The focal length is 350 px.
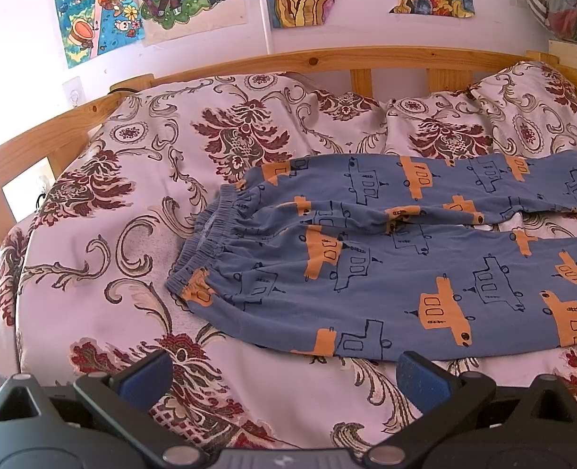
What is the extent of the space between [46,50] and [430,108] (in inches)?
39.16

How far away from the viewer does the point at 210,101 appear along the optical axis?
0.571 m

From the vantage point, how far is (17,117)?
2.591ft

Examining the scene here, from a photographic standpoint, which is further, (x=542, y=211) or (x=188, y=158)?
(x=188, y=158)

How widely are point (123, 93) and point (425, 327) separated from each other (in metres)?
0.749

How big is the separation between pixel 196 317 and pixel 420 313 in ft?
0.665

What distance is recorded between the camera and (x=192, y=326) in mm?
296

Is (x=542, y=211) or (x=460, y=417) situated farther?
(x=542, y=211)

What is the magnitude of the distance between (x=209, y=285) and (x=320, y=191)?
211 mm

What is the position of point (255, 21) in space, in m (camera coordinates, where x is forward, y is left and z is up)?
(0.720, 0.076, 0.506)

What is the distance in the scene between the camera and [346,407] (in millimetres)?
218

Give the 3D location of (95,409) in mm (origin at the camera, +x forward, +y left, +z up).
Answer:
(68, 47, -41)

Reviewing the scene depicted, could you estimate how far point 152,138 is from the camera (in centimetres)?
49.9

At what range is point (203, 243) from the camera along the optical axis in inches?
14.46

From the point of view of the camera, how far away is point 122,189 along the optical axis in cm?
37.5

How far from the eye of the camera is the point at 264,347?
0.277 m

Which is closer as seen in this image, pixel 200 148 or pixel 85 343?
pixel 85 343
